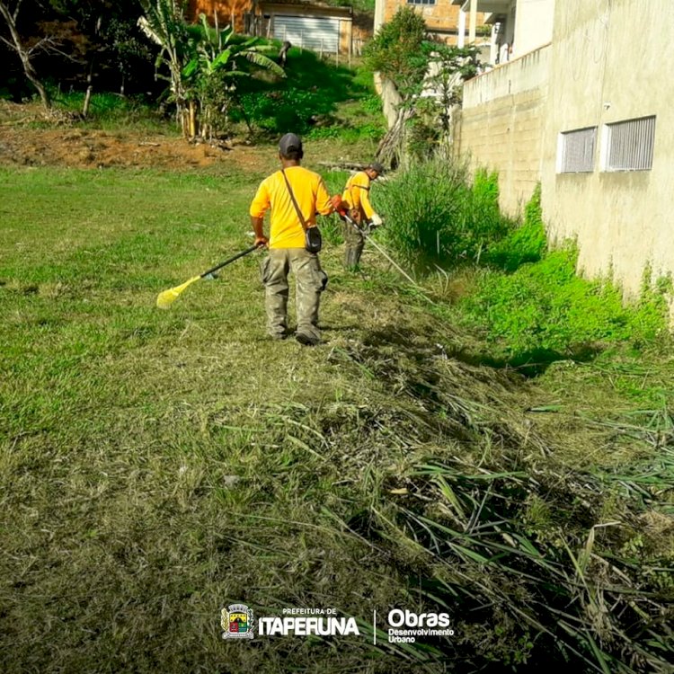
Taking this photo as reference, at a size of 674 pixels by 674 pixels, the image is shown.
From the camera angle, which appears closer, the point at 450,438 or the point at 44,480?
the point at 44,480

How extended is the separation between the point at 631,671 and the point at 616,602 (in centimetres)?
51

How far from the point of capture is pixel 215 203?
56.1ft

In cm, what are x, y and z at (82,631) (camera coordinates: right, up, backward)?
(-106, -122, -330)

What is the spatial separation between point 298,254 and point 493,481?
108 inches

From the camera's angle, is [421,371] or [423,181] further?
[423,181]

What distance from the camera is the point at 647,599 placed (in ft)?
13.1

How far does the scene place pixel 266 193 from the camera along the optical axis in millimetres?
6695

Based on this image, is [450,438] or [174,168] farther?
[174,168]

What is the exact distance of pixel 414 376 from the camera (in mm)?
6785

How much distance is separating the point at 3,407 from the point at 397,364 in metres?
3.24

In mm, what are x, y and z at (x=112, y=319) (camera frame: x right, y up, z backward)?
(-2130, 166, -7555)

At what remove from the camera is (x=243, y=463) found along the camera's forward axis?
4.64 meters

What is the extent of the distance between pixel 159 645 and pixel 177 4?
89.9ft

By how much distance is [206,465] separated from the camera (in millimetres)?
4598

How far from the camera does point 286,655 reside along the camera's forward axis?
10.8 feet

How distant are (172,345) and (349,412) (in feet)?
7.03

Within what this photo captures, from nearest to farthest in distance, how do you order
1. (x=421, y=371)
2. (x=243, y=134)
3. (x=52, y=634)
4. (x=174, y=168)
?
1. (x=52, y=634)
2. (x=421, y=371)
3. (x=174, y=168)
4. (x=243, y=134)

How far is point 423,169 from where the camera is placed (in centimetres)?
1248

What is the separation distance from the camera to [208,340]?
7.01m

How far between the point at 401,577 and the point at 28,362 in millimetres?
3699

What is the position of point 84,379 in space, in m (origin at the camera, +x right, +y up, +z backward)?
(-1.85, -0.31, -5.84)

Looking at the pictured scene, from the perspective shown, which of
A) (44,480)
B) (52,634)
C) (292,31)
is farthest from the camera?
(292,31)
